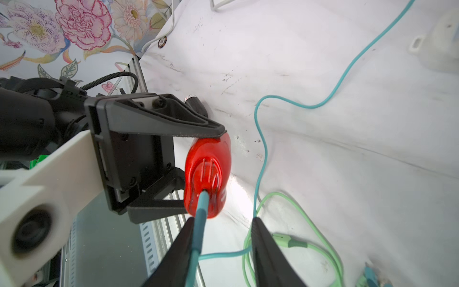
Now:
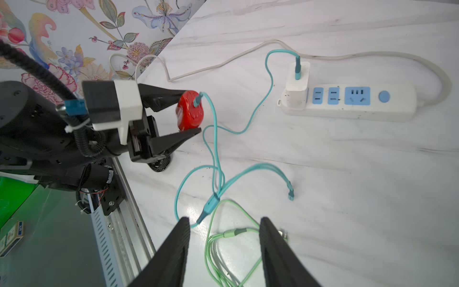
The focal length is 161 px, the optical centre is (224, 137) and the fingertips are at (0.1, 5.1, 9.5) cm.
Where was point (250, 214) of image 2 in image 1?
[316, 223]
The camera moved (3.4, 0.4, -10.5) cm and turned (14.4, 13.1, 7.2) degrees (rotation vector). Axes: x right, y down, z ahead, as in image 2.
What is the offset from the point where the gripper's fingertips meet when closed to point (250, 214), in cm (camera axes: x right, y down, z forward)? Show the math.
In image 1: (316, 223)
Lens distortion: small
Corrected for the turn = (316, 223) rotated by (-14.4, -13.1, -7.2) degrees = (296, 258)
Parallax in x = 296 - 250 = 46 px
Pixels from centre = 296 - 224 = 72 px
Depth = (focal length × move right - pixels from centre × move ahead) / parallax = (161 × 3.4 - 72 × (-10.5)) / 46 = (547.4 - (-756)) / 46 = 1303.4 / 46 = 28.3 cm
Right of the camera ≈ 4.7 cm
Down from the camera ≈ 12.6 cm
Offset = (right, down, depth) - fingertips = (4.7, 12.6, 28.3) - (0.1, 5.1, 9.5) = (4.6, 7.5, 18.8) cm
Between the fingers? no
